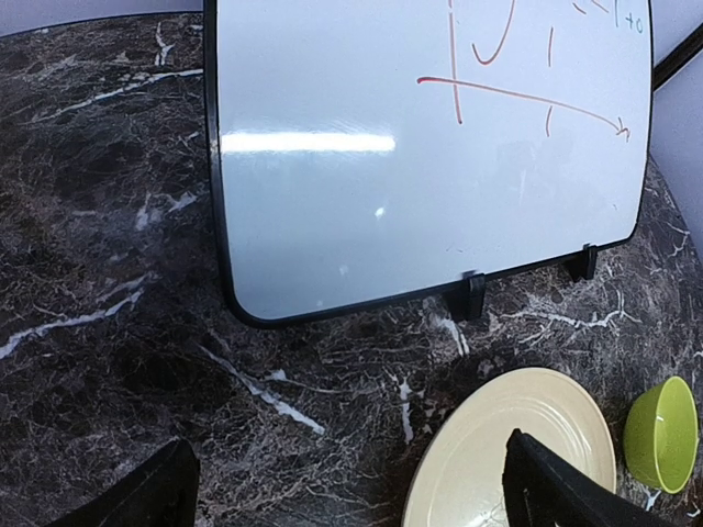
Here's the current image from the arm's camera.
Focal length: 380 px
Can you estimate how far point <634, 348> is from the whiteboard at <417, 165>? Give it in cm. Straight line: 33.1cm.
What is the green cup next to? The cream plate
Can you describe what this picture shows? A whiteboard with red marker lines stands on a dark marbled surface, with a cream plate and a green cup nearby and dark gripper fingers at the bottom edge.
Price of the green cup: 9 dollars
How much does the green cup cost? 9 dollars
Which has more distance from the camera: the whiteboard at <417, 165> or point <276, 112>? The whiteboard at <417, 165>, it's more distant.
